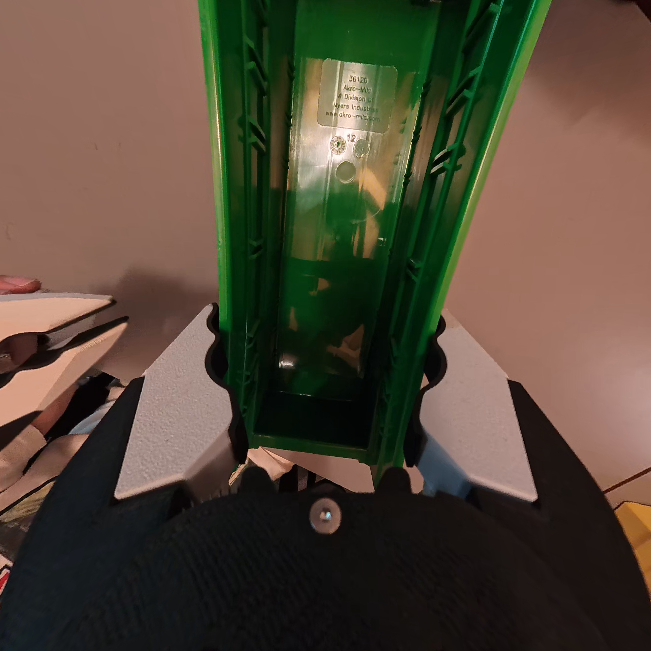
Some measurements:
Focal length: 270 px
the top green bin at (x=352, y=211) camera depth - 172 millimeters
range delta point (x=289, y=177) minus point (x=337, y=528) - 120 millimeters
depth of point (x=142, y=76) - 230 millimeters
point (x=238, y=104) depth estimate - 100 millimeters
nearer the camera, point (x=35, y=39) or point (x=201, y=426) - point (x=201, y=426)
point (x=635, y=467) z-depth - 396 millimeters
